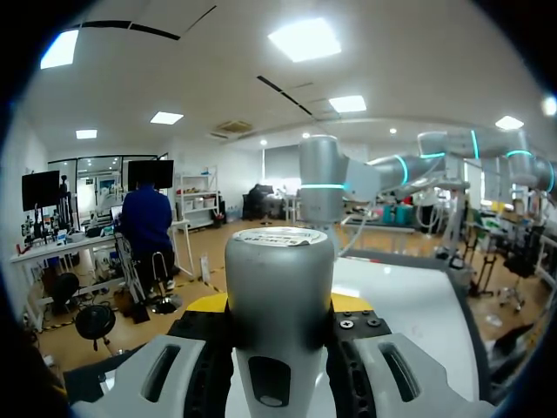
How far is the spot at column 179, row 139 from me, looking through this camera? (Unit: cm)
407.6 cm

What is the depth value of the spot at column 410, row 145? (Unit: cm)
388.8 cm

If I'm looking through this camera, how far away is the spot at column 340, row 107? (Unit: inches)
114.9 in

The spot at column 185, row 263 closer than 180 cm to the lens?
No

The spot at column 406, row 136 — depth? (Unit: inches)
144.3 in

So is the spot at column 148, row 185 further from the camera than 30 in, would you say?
Yes

